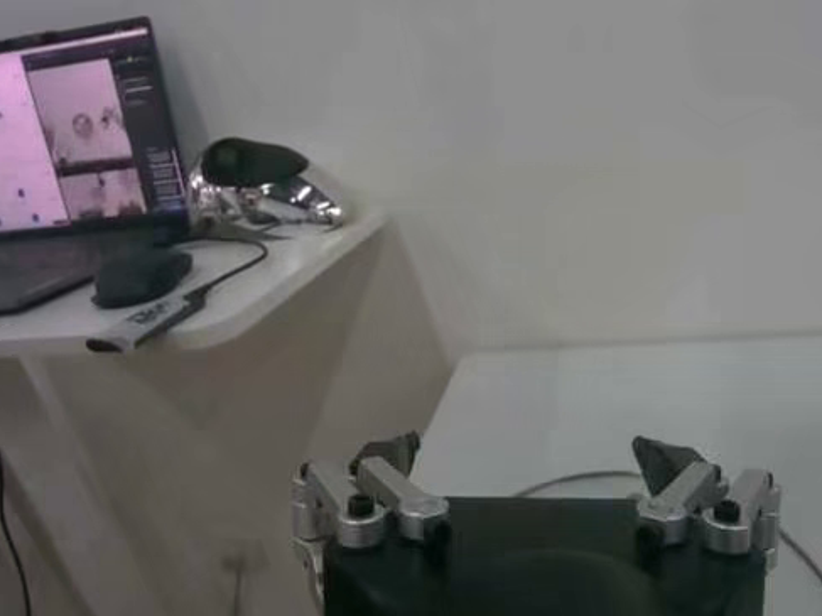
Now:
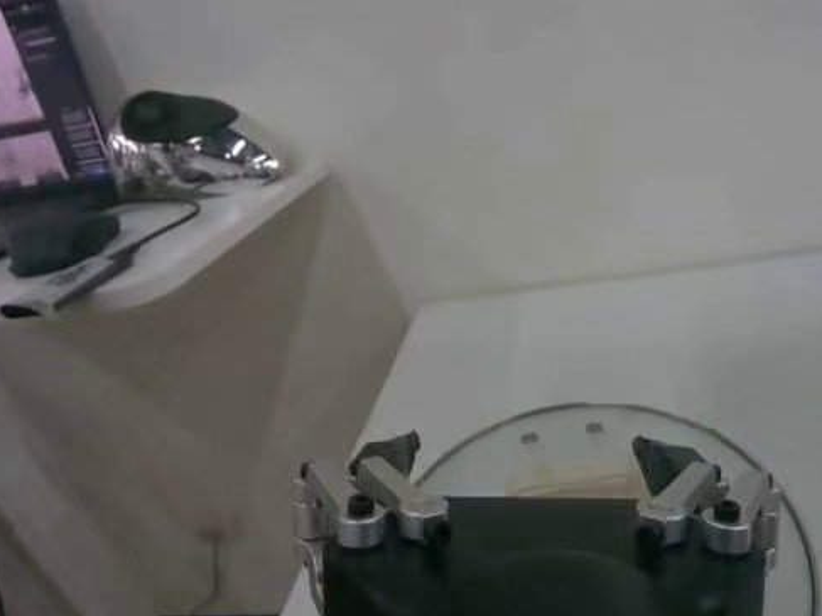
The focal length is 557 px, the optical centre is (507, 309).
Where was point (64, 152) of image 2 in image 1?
[146, 188]
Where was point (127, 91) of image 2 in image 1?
[209, 136]
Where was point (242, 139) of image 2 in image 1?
[308, 186]
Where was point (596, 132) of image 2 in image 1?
[650, 199]
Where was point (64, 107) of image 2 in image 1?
[152, 147]
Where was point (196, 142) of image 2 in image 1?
[267, 187]
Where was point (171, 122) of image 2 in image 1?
[246, 168]
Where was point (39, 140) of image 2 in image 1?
[125, 176]
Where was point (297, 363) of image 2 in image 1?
[338, 401]
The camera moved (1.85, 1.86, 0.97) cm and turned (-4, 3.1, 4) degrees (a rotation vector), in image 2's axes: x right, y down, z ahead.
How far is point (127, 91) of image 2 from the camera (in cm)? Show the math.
Match in image 1: (209, 136)
Lens distortion: small
Corrected for the turn = (209, 136) rotated by (4, -3.1, -4) degrees = (148, 110)
Parallax in x = 148 - 127 = 21 px
Pixels from centre = 148 - 507 = -359 px
Depth = (focal length · move right - pixels from centre · move ahead) / parallax = (557 · 1.85 - (-359) · 0.97) / 21 = (1030.45 - (-348.23)) / 21 = 1378.68 / 21 = 65.7 cm
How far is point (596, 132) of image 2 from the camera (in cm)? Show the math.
Match in image 1: (650, 199)
Lens distortion: small
Corrected for the turn = (650, 199) rotated by (4, -3.1, -4) degrees = (611, 151)
Parallax in y = 151 - 132 = 19 px
Pixels from centre = 151 - 309 = -158 px
Depth = (focal length · move down - pixels from centre · move ahead) / parallax = (557 · 1.86 - (-158) · 0.97) / 19 = (1036.02 - (-153.26)) / 19 = 1189.28 / 19 = 62.6 cm
